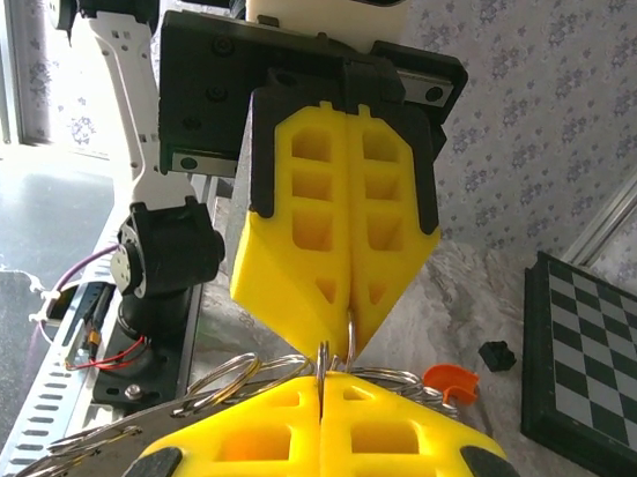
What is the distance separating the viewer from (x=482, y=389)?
53.8 centimetres

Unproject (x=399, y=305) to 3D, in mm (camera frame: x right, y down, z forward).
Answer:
(109, 90, 614)

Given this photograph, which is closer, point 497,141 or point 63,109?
point 63,109

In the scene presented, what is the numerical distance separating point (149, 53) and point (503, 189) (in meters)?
0.629

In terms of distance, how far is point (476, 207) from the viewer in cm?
82.2

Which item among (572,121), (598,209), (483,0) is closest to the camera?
(483,0)

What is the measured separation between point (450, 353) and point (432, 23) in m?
0.443

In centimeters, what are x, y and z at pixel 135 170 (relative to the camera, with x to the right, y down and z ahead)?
(-15.7, -5.9, 38.3)

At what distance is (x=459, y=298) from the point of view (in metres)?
0.665

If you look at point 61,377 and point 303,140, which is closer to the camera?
point 303,140

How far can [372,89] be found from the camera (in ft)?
0.419

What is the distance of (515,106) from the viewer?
2.306 feet

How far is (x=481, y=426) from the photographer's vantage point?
496mm

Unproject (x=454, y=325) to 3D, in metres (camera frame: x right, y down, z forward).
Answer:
(0.185, 0.117, 0.615)

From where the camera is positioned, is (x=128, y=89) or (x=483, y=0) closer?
(x=128, y=89)

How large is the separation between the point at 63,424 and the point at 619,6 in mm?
834

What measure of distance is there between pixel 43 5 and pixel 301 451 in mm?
680

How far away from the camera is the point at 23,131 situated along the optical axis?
640 mm

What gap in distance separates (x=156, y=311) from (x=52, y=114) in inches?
15.86

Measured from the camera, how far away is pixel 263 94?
0.117 meters

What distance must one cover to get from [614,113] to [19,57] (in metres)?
0.891

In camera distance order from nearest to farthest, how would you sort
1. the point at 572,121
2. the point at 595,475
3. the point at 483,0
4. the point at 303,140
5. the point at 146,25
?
the point at 303,140 → the point at 146,25 → the point at 595,475 → the point at 483,0 → the point at 572,121

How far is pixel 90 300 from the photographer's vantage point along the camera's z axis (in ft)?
1.558
